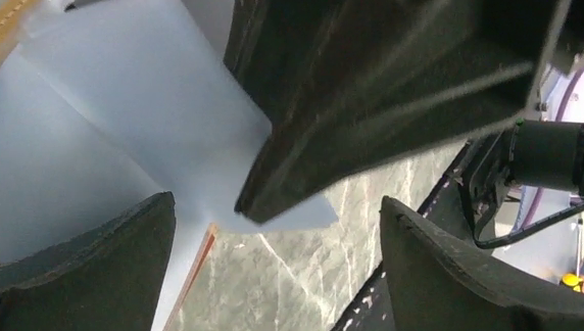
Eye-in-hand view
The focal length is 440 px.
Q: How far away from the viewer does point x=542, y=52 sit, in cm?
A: 9.0
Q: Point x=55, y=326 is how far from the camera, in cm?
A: 7.7
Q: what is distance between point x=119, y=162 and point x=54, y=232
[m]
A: 0.029
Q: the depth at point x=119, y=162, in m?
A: 0.147
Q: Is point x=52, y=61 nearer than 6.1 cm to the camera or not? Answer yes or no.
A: no
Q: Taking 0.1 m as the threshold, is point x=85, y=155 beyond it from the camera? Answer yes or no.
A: yes
